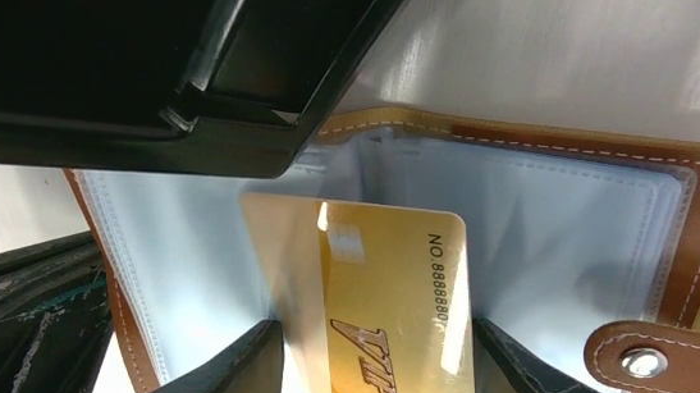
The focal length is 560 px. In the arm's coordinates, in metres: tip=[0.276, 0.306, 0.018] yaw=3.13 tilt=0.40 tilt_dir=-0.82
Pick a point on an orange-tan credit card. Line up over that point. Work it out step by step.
Orange-tan credit card: pixel (361, 261)
Where the gripper would land: (373, 329)
Gap right in the image ≈ -0.001 m
Gap up in the image ≈ 0.026 m
Image right, in the arm's axes = (cos(yaw), sin(yaw)) = (cos(3.13), sin(3.13)) = (-1.000, 0.012)
Image up, in the arm's axes = (-sin(yaw), cos(yaw)) = (-0.012, -1.000)
Move = gap right × image right + gap up × image up = -0.001 × (-1.000, 0.012) + 0.026 × (-0.012, -1.000) = (0.001, -0.026) m
Target = tip + move = (0.276, 0.306) + (0.001, -0.026) = (0.277, 0.280) m
Distance to move = √(0.001² + (-0.026)²) = 0.026 m
Lined up before the move (within 0.02 m)? 0.026 ≥ 0.02, so no
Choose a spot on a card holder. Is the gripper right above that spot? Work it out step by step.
Card holder: pixel (576, 200)
Where the gripper would land: (373, 329)
Gap right in the image ≈ 0.045 m
Gap up in the image ≈ 0.043 m
Image right, in the arm's axes = (cos(yaw), sin(yaw)) = (cos(3.13), sin(3.13)) = (-1.000, 0.012)
Image up, in the arm's axes = (-sin(yaw), cos(yaw)) = (-0.012, -1.000)
Move = gap right × image right + gap up × image up = 0.045 × (-1.000, 0.012) + 0.043 × (-0.012, -1.000) = (-0.046, -0.042) m
Target = tip + move = (0.276, 0.306) + (-0.046, -0.042) = (0.230, 0.264) m
Distance to move = √((-0.046)² + (-0.042)²) = 0.062 m
Lined up (within 0.02 m)? 0.062 ≥ 0.02, so no
